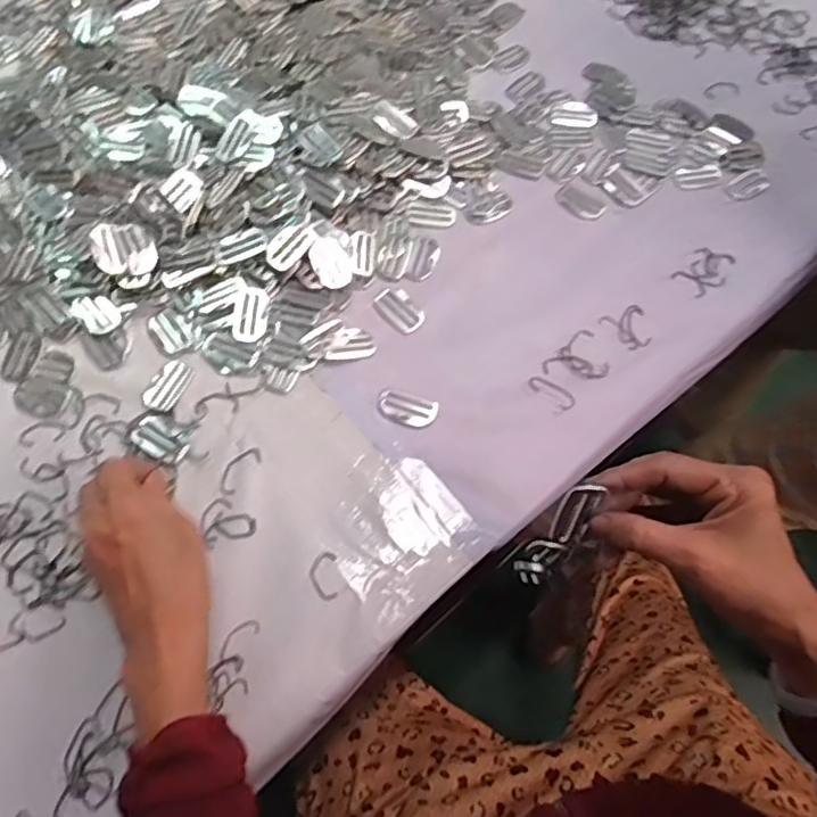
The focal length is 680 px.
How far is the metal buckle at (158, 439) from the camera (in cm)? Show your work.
Edges: (126, 438), (190, 438)
Real span: about 5.0 cm
Apparent span = 190 - 126 = 64 px
Depth = focal length * real span / apparent span = 680 * 5.0 / 64 = 53.1 cm
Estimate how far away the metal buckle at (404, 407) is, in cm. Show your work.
Edges: (377, 402), (436, 419)
Real span: about 5.0 cm
Apparent span = sqrt((436 - 377)^2 + (419 - 402)^2) = 61 px
Depth = focal length * real span / apparent span = 680 * 5.0 / 61 = 55.7 cm
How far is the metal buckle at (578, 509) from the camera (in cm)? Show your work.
Edges: (592, 483), (559, 543)
Real span: about 3.7 cm
Apparent span = sqrt((592 - 559)^2 + (543 - 483)^2) = 68 px
Depth = focal length * real span / apparent span = 680 * 3.7 / 68 = 37.0 cm
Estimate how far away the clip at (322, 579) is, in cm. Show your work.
Edges: (322, 552), (330, 601)
Real span: about 3.6 cm
Apparent span = sqrt((330 - 322)^2 + (601 - 552)^2) = 50 px
Depth = focal length * real span / apparent span = 680 * 3.6 / 50 = 49.0 cm
